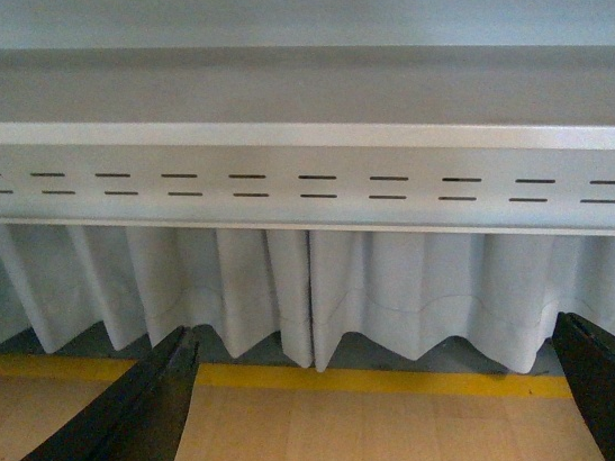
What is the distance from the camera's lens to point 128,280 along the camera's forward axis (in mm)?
772

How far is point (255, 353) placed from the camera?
82.5 centimetres

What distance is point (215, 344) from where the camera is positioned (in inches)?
32.73

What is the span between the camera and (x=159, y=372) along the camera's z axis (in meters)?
0.08

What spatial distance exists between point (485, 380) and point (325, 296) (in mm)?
323

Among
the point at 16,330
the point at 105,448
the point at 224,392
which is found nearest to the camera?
the point at 105,448

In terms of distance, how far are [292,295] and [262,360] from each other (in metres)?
0.17

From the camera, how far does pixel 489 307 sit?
728mm

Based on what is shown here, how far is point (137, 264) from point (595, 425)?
28.06 inches

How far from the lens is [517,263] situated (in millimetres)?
679

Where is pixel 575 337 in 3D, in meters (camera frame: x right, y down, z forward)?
(0.055, 0.022, 0.090)

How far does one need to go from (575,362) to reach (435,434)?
0.68 metres

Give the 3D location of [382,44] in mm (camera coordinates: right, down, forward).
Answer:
(95, -233, 557)

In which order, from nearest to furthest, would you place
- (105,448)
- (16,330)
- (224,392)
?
(105,448) → (224,392) → (16,330)

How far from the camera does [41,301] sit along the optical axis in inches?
30.95

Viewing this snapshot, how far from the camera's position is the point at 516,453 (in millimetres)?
659

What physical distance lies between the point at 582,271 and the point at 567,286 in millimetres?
37

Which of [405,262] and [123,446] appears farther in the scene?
[405,262]

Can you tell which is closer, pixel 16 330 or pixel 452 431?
pixel 452 431

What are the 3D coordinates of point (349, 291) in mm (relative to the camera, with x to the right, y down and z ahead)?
(70, 102, 745)

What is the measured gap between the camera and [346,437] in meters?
0.69

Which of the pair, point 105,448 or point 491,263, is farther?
point 491,263

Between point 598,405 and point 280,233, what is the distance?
0.58m
